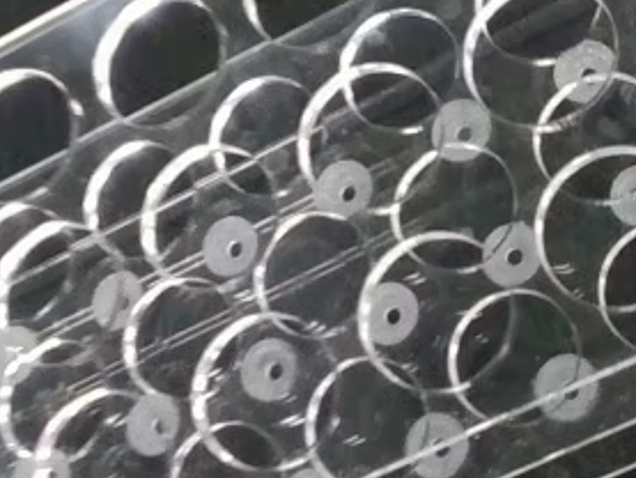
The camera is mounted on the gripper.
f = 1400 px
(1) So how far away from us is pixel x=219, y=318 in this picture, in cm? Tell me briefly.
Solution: 25.3 centimeters, roughly.
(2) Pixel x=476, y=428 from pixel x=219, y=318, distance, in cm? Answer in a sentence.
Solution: My estimate is 5.1 centimeters.
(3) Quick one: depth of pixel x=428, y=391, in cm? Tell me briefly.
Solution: Maybe 23.6 centimeters.
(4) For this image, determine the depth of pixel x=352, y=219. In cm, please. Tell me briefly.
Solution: Estimated at 24.6 centimeters.
